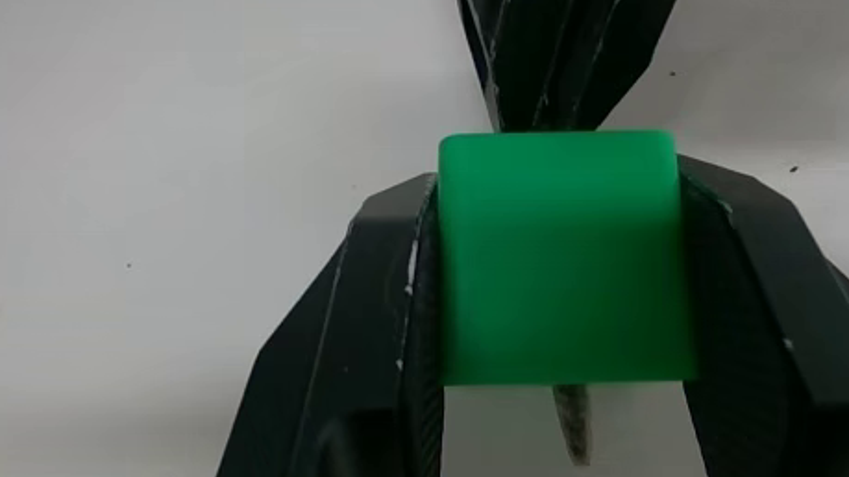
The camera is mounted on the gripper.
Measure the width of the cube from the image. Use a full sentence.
To grasp the cube, the gripper must open about 2.6 centimetres.
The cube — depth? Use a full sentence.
The cube lies at roughly 7.9 centimetres from the camera.
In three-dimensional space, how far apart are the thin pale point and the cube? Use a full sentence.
The direct distance between the thin pale point and the cube works out to 2.2 centimetres.
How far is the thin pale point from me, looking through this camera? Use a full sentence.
The estimated depth of the thin pale point from the camera is 8.6 centimetres.
